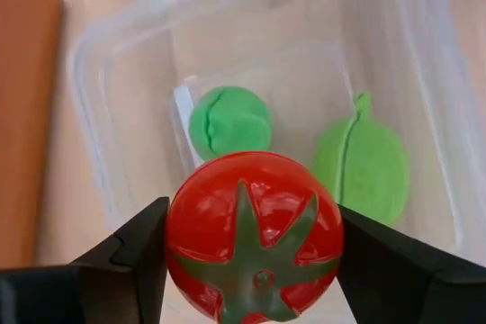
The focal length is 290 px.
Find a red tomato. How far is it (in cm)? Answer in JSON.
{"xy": [254, 229], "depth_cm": 7.5}
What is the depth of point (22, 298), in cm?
3.6
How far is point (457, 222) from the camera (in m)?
0.177
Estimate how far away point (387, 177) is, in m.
0.144
